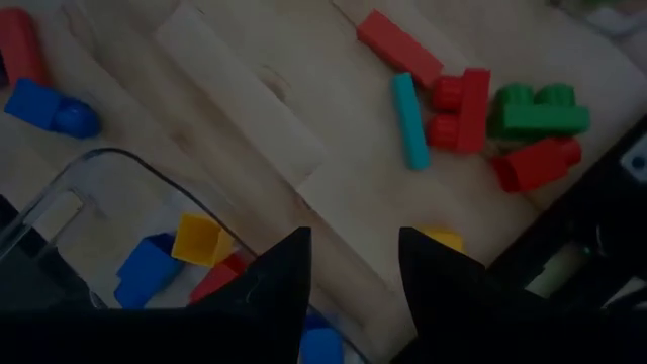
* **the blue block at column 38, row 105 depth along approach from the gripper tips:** 6.9 inches
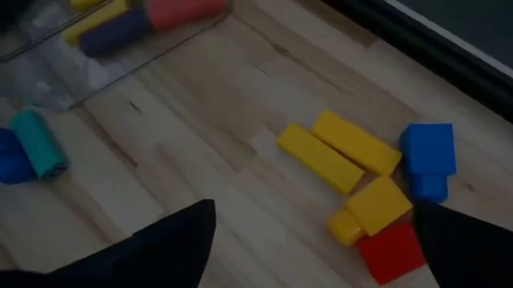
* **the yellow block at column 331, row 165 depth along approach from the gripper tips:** 5.0 inches
